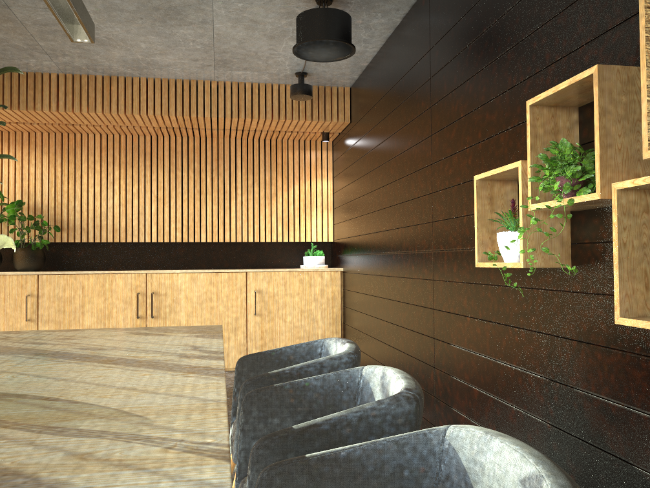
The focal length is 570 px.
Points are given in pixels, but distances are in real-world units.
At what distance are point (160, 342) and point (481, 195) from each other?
1.93 meters

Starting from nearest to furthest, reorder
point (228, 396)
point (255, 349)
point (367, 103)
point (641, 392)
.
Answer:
point (641, 392) → point (228, 396) → point (367, 103) → point (255, 349)

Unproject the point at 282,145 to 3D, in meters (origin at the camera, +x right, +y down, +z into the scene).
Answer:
(-0.61, -1.41, 8.20)

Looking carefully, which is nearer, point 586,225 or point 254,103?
point 586,225

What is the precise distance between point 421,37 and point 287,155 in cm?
369

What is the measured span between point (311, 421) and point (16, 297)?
6.10 metres

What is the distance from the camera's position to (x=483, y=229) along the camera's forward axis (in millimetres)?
3068

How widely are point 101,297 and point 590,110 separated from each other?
601 centimetres

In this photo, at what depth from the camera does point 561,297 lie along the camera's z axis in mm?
2720

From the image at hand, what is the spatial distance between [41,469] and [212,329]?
249cm

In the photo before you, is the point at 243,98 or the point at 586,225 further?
the point at 243,98

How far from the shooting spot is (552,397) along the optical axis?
110 inches

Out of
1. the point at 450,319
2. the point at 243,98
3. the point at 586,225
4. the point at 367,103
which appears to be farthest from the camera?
the point at 243,98

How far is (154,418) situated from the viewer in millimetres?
1621

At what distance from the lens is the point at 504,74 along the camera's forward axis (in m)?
3.25

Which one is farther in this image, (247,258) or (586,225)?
(247,258)

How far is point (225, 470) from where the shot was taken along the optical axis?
3.97 ft

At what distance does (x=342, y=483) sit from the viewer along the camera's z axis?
1.51 m

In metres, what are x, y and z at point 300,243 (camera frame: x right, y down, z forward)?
(-0.36, -0.01, 8.20)

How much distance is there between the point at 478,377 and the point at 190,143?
5484 mm

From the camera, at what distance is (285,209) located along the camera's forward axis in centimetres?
797

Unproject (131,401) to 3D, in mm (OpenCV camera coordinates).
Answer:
(-617, 501, 1828)

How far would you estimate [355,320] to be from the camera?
680 centimetres
